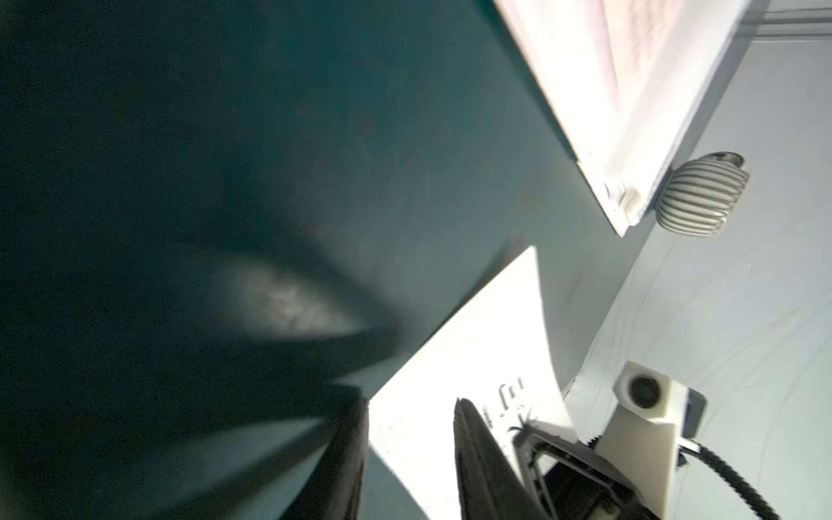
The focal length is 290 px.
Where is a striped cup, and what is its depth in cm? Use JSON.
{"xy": [693, 198], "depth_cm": 41.2}
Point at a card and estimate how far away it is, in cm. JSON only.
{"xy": [472, 351], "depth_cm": 13.9}
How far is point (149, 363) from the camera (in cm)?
5.0
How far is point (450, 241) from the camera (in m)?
0.10
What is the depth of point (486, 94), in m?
0.08
